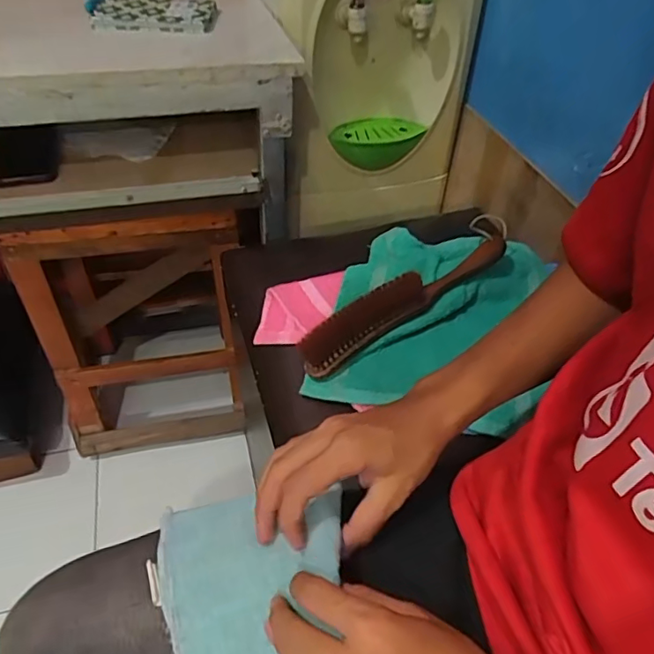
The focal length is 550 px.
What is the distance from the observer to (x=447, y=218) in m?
0.85

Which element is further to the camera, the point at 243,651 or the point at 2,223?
the point at 2,223

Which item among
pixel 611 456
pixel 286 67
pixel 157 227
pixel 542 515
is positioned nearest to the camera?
pixel 611 456

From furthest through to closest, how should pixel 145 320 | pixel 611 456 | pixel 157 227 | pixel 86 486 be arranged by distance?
pixel 145 320, pixel 86 486, pixel 157 227, pixel 611 456

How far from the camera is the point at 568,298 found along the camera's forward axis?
394mm

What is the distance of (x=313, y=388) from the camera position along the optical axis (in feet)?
1.85

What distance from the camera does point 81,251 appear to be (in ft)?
2.73

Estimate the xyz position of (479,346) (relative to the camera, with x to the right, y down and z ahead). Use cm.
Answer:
(11.5, 1.5, 41.0)

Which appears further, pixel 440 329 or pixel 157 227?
pixel 157 227

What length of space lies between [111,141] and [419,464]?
0.68 meters

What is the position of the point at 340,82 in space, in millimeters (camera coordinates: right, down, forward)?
(22, -400, 892)

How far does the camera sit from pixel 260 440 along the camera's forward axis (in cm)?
117.1

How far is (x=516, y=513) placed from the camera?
350mm

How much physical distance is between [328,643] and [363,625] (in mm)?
25

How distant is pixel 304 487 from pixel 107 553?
207mm

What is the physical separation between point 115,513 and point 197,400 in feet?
0.97

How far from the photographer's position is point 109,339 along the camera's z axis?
132.4 cm

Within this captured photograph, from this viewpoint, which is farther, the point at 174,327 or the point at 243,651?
the point at 174,327

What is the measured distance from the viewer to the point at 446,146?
3.176 feet

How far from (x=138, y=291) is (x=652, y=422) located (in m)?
0.86

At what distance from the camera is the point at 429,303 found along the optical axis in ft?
1.94

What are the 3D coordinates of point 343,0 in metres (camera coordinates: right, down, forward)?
(0.023, -0.469, 0.784)

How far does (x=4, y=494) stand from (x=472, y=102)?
1.11 metres
